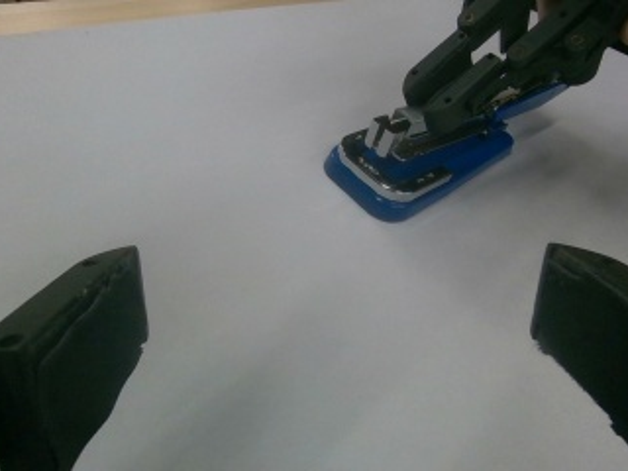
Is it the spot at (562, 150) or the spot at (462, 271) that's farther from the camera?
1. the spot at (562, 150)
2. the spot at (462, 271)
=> 1
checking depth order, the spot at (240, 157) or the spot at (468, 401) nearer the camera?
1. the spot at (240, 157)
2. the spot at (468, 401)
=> 2
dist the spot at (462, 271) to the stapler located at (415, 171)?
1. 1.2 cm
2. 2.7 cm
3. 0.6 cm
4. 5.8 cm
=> 4
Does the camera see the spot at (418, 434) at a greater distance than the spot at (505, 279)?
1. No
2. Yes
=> 1
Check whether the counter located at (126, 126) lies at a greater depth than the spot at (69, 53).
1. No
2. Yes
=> 1
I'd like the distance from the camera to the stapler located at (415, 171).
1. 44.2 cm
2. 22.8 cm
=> 2
